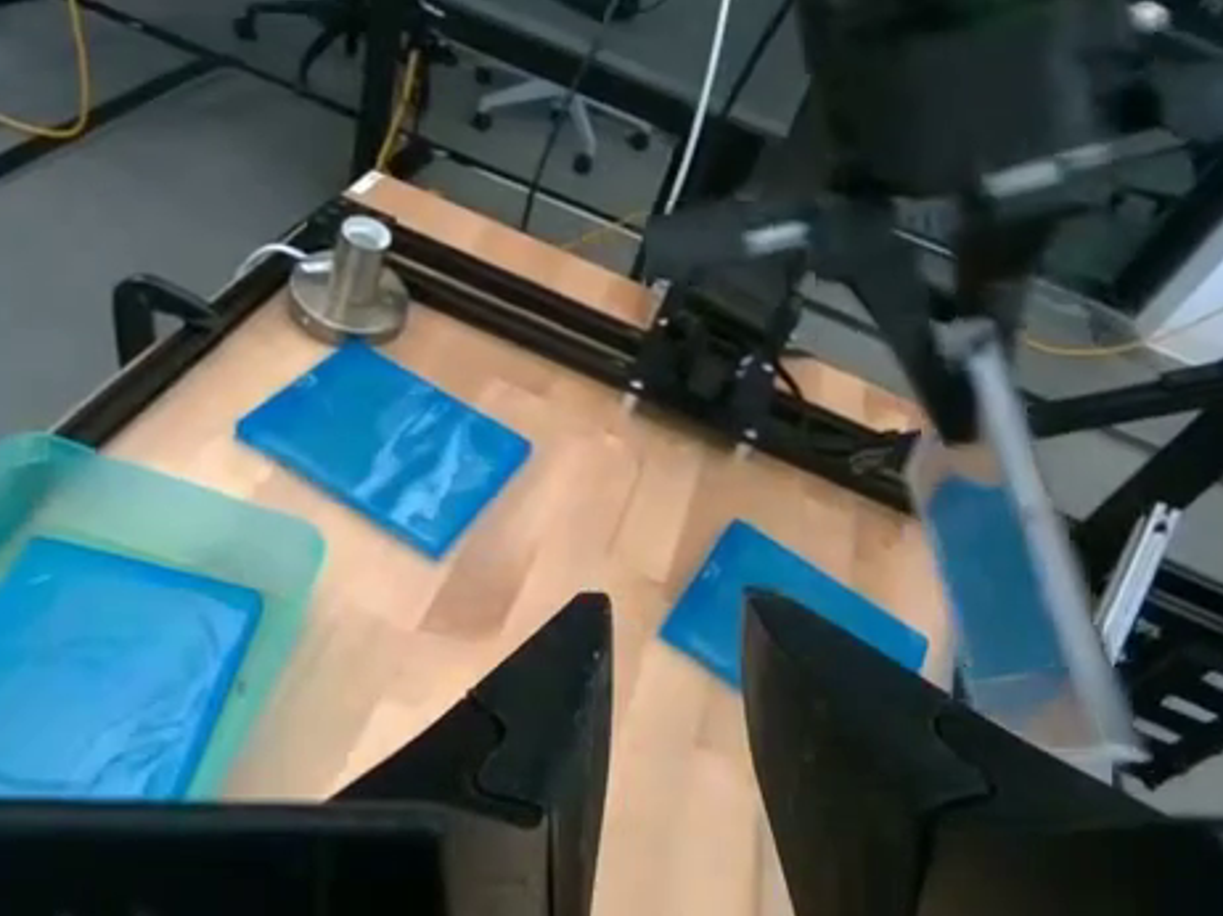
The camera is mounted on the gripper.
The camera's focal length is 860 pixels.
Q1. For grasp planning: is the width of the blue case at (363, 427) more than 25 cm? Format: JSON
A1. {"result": false}

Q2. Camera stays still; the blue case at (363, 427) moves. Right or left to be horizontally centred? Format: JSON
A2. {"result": "right"}

